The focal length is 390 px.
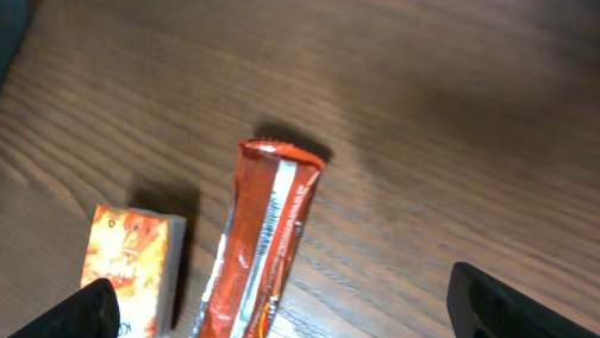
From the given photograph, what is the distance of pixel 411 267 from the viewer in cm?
20.9

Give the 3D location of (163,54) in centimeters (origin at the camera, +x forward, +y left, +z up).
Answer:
(26.1, 9.5, 8.0)

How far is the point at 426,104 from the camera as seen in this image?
0.219m

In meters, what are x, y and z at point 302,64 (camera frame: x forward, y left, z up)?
(0.238, -0.002, 0.064)

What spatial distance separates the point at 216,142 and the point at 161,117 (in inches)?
1.79

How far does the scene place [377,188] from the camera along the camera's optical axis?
0.218 metres

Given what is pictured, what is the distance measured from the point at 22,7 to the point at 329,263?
302 mm

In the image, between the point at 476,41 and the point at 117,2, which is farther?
the point at 117,2

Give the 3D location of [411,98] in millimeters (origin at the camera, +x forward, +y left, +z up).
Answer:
(221, -62, 40)

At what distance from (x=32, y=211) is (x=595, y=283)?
345 millimetres

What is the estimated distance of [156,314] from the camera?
208mm

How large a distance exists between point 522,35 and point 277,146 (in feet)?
0.471

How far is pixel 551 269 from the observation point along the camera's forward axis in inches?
7.70

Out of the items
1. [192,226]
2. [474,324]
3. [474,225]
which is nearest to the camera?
[474,324]

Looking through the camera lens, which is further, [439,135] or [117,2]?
[117,2]

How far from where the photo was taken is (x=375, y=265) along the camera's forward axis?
0.213 meters

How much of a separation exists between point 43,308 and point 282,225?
188mm

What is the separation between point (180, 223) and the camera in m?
0.226

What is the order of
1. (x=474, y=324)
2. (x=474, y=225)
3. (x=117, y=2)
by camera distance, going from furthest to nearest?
(x=117, y=2), (x=474, y=225), (x=474, y=324)

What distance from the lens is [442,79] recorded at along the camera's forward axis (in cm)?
21.9

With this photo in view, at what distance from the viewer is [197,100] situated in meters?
0.251

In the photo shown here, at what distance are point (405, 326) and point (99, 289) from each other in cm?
16.7

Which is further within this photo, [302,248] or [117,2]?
[117,2]
